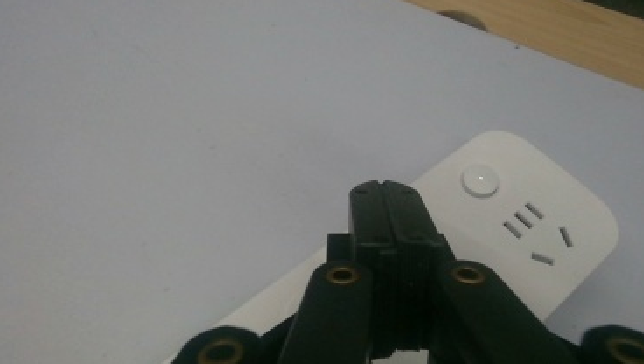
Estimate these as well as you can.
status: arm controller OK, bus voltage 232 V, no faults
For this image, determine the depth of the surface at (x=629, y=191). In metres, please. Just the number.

0.173

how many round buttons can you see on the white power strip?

one button

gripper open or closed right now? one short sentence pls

The gripper is closed.

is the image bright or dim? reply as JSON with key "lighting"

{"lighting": "dim"}

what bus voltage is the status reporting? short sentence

The reported bus voltage is 232 V.

